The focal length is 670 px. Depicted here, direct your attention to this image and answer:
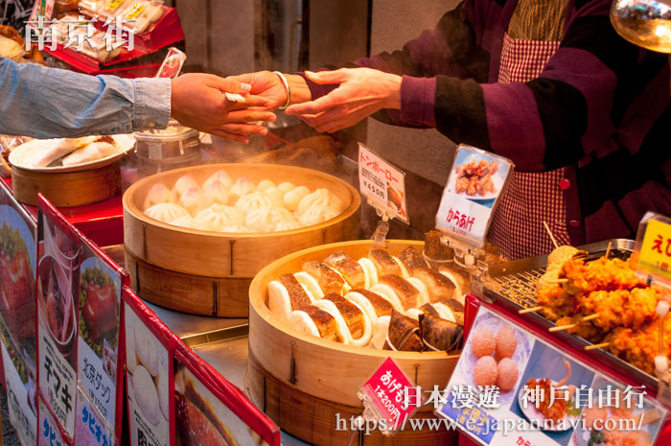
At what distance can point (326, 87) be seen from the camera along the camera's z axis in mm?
2689

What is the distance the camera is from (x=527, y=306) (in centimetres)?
158

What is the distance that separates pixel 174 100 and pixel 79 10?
3.81 meters

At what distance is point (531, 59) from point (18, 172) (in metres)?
2.58

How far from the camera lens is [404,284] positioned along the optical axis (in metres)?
2.31

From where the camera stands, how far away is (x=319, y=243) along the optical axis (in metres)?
2.78

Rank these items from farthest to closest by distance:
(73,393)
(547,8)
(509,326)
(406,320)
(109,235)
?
(109,235)
(73,393)
(547,8)
(406,320)
(509,326)

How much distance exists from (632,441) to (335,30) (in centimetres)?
364

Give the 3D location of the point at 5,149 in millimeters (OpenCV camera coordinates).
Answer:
(-1976, -442, 3990)

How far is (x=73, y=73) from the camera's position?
262cm

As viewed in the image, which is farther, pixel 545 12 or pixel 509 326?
pixel 545 12

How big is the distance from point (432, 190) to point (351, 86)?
5.49 ft

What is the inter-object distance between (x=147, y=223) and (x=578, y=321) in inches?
71.2

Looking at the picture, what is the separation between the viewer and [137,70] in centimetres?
566

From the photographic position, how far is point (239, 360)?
2455mm

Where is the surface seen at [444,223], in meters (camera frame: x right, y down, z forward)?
(0.28, 0.00, 1.74)

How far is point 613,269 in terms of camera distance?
59.7 inches

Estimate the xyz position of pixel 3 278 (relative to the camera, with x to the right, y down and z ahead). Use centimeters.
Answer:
(-192, 32, 385)

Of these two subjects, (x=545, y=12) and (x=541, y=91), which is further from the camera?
(x=545, y=12)

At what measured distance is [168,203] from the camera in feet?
9.88

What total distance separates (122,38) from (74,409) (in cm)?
348

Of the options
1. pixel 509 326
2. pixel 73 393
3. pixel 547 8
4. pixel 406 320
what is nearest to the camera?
pixel 509 326

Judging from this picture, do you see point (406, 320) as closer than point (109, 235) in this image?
Yes
